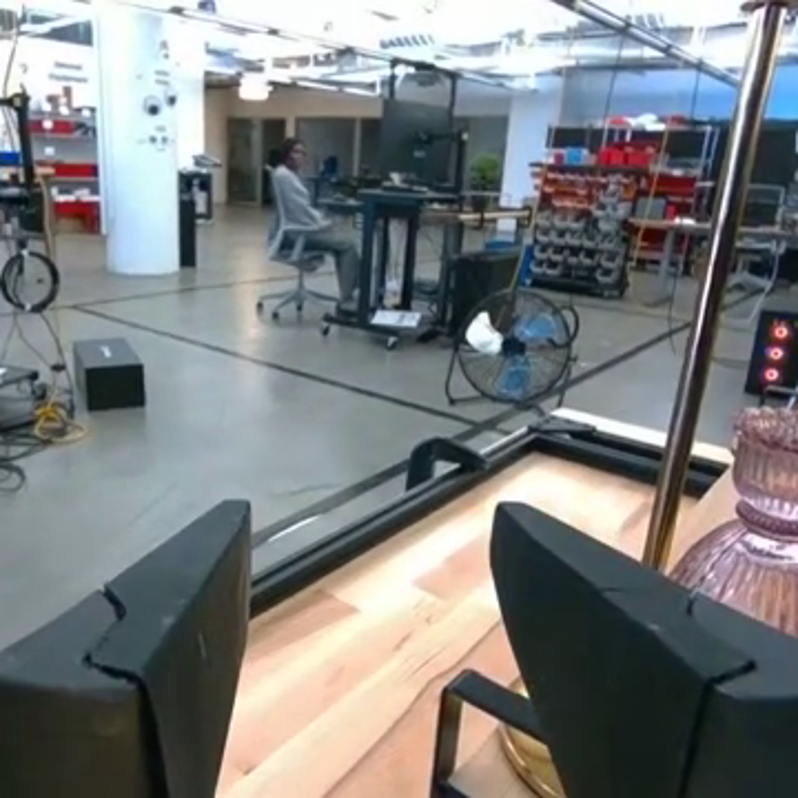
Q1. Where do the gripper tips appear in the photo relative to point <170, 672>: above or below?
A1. Above.

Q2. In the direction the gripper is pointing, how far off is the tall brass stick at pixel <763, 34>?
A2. 5.9 centimeters.

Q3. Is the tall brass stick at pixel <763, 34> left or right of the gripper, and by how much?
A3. 7.9 centimeters to the right.

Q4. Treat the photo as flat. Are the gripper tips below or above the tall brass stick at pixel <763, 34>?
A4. Below.

